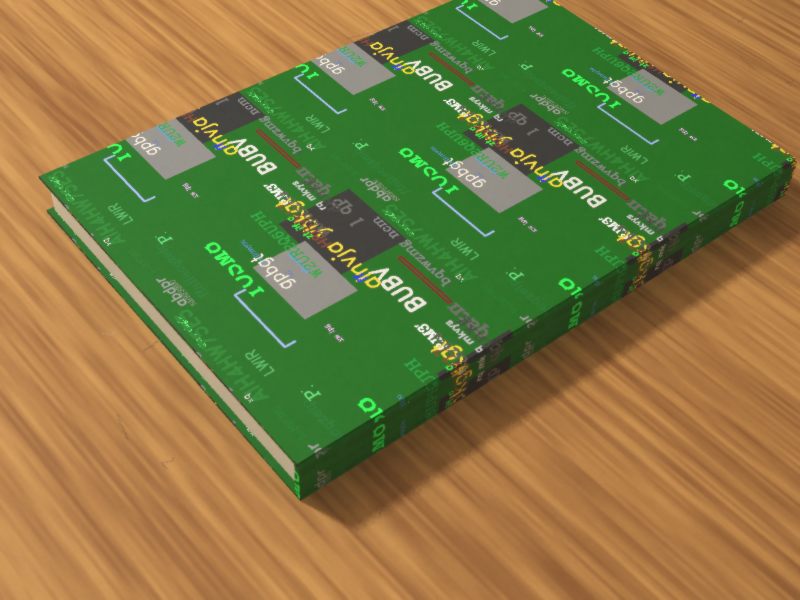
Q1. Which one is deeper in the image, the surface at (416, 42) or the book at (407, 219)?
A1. the surface at (416, 42)

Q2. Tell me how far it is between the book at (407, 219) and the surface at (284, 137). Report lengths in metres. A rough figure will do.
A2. approximately 0.05 metres

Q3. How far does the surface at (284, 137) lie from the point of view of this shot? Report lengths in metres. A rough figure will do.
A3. approximately 0.36 metres

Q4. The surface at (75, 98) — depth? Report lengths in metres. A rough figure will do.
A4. approximately 0.39 metres

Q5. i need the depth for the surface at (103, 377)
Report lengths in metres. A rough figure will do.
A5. approximately 0.31 metres

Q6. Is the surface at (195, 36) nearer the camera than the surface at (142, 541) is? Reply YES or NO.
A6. NO

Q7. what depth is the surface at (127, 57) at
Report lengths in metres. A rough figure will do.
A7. approximately 0.41 metres

